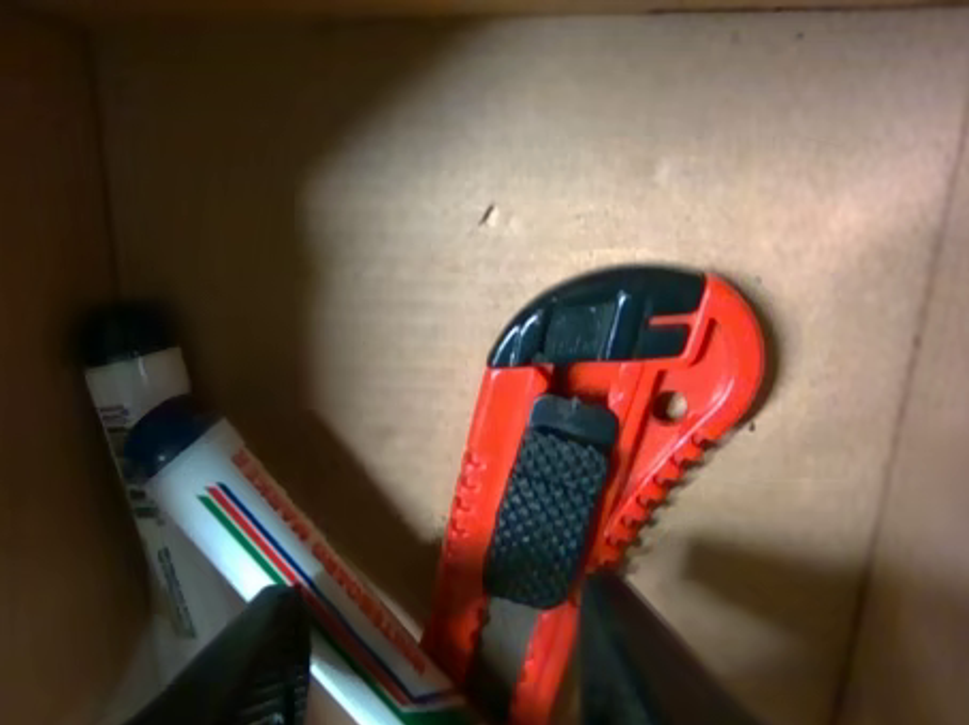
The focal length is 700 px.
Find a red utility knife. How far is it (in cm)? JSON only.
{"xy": [624, 374], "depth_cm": 10.5}
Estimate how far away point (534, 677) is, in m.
0.119
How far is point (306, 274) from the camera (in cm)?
11.7
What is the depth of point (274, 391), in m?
0.124
